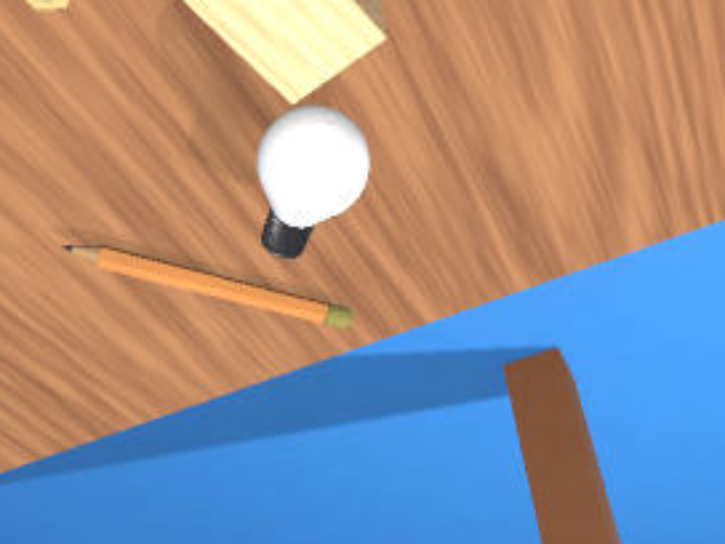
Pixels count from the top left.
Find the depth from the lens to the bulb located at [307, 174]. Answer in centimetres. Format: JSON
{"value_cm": 23.4}
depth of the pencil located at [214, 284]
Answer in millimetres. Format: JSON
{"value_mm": 295}
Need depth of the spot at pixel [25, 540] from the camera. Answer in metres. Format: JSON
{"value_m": 2.299}
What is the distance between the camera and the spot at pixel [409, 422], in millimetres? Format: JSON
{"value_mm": 2021}
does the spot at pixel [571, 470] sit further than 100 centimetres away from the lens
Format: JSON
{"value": true}
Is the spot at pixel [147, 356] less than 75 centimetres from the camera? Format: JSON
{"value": true}
